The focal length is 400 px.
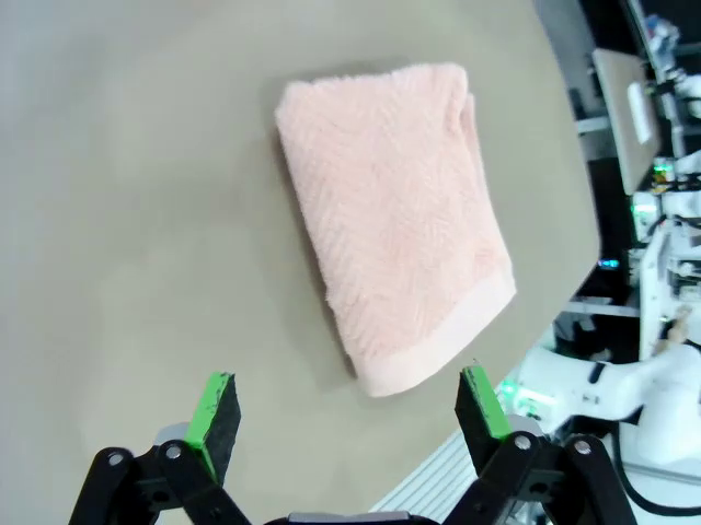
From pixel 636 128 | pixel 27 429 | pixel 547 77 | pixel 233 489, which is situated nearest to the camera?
pixel 27 429

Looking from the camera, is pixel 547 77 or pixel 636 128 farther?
pixel 636 128

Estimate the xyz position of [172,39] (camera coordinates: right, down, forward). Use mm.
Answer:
(-139, -180, 255)

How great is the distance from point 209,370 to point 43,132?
21.3cm

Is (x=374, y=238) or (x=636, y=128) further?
(x=636, y=128)

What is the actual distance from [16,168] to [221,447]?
232 mm

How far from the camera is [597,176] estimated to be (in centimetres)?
150.3

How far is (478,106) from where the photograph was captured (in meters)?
0.476

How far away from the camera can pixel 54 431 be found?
0.205 metres

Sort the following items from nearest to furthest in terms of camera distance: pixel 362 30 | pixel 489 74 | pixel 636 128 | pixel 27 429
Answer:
1. pixel 27 429
2. pixel 362 30
3. pixel 489 74
4. pixel 636 128

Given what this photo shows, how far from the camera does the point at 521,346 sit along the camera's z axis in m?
0.537

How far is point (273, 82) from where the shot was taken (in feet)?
1.011

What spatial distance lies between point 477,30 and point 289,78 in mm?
345

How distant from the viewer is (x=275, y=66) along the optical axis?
1.014 feet

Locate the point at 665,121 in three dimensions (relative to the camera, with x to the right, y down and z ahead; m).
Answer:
(2.360, -1.099, 2.152)

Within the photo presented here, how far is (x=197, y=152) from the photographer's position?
0.895ft

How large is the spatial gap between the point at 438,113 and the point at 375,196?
0.107 m

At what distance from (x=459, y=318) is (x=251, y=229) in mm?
197

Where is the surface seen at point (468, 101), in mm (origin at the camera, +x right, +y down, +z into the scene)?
(120, -169, 366)

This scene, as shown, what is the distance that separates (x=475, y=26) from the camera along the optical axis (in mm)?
486

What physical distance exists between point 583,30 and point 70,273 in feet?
13.839

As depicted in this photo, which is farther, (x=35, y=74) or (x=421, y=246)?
(x=421, y=246)

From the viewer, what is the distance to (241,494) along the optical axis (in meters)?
0.288
